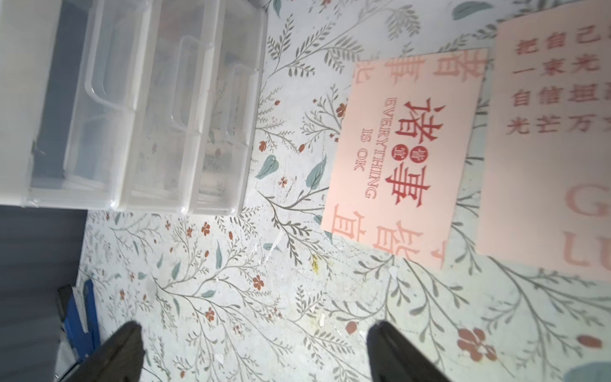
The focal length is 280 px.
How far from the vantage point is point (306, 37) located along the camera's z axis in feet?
0.949

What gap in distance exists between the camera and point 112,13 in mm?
189

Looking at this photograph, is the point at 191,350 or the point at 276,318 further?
the point at 191,350

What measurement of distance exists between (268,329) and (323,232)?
0.108 m

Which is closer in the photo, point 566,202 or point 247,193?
point 566,202

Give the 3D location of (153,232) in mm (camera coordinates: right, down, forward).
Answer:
(-246, 63, 415)

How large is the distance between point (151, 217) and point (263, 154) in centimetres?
24.6

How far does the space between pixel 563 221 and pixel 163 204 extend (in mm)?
274

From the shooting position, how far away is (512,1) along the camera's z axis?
0.661ft

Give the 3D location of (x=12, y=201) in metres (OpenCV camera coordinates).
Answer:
(-0.182, 0.007, 0.145)

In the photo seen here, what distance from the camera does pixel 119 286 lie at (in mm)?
459

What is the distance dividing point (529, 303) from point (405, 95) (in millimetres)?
145

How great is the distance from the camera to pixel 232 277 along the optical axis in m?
0.311

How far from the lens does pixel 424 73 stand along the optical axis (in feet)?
0.739

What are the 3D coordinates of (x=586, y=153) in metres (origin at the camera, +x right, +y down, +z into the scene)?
(0.148, -0.019, 0.178)

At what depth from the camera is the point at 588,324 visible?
0.173 m

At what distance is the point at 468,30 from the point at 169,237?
0.398 m

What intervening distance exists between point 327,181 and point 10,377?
0.836m

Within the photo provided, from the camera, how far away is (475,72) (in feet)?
0.684

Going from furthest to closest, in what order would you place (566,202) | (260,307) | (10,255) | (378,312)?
(10,255)
(260,307)
(378,312)
(566,202)

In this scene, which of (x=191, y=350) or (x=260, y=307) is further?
(x=191, y=350)

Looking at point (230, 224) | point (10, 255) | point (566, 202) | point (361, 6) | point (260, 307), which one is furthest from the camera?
point (10, 255)

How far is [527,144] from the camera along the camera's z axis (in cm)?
19.0
